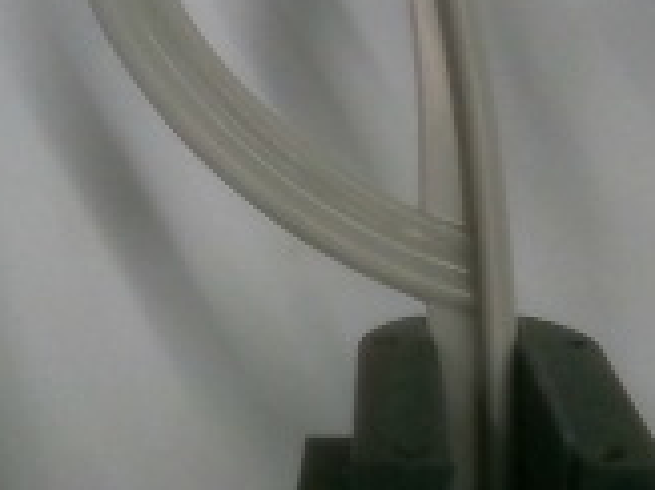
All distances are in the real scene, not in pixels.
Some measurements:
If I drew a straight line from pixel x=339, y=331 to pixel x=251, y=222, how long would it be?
2.3 cm
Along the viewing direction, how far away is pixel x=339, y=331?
14.2 cm
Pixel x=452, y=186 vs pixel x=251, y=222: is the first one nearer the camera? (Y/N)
Y
